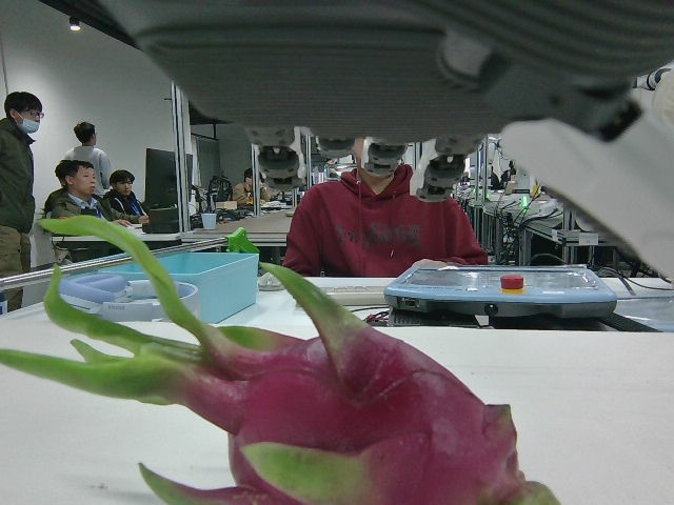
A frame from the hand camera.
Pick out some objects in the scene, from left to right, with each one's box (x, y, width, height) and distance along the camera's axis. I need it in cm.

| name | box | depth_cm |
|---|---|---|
| dragon fruit | [0, 217, 558, 288] | 17.4 |
| white headset | [59, 274, 140, 48] | 66.5 |
| light blue plastic bin | [99, 251, 159, 72] | 88.9 |
| bright green plastic object | [227, 227, 32, 27] | 122.1 |
| white keyboard | [320, 285, 66, 21] | 98.0 |

